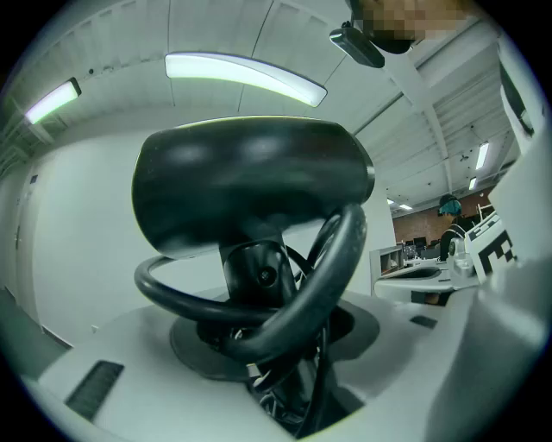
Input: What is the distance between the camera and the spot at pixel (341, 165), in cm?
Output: About 7.3 cm from the camera.
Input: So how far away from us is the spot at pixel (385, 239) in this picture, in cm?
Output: The camera is 168.0 cm from the spot at pixel (385, 239).
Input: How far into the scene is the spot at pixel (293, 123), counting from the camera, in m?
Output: It's roughly 0.066 m from the lens.
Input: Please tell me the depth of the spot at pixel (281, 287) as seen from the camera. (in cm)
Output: Depth: 7.6 cm.
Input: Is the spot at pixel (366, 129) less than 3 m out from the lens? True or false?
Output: True
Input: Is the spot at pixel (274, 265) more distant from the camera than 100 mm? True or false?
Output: False
